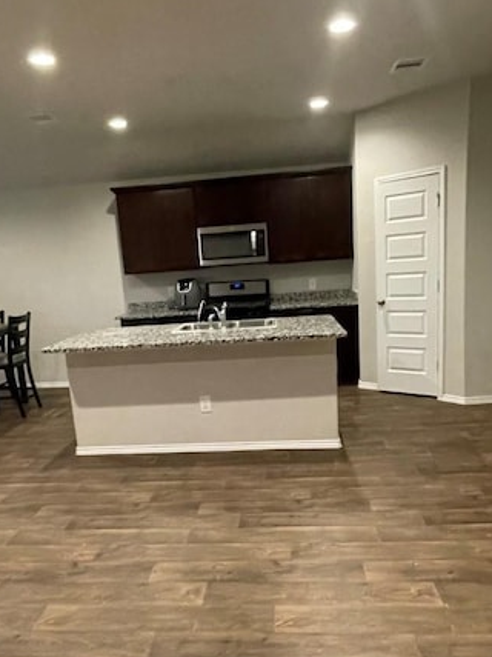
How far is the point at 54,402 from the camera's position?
17.9 feet

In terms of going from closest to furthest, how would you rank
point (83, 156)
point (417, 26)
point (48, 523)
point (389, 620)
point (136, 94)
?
point (389, 620), point (48, 523), point (417, 26), point (136, 94), point (83, 156)

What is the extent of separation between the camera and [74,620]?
187 centimetres

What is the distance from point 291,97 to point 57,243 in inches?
130

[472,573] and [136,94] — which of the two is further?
[136,94]

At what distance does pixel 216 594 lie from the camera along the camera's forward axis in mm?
1996

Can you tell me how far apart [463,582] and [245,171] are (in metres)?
4.99

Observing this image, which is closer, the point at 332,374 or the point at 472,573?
the point at 472,573

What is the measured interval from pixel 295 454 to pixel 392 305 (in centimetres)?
204

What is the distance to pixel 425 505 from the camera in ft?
8.77

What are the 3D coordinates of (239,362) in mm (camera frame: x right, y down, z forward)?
(-58, 264, 3532)

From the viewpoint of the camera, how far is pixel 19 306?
622 centimetres

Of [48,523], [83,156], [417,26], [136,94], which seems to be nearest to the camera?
[48,523]

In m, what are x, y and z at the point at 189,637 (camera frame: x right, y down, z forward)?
(-0.21, 1.15, 1.75)

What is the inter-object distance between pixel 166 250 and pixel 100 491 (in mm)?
3290

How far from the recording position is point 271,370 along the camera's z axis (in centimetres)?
352

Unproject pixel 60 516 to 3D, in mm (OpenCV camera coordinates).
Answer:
(-1067, 1090, 2745)

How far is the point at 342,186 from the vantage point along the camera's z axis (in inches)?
219

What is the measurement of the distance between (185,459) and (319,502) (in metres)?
1.13

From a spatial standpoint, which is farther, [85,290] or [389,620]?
[85,290]

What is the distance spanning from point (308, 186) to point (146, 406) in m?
3.18

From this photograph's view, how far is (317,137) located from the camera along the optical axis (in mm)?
5369

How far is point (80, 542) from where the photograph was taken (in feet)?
8.07
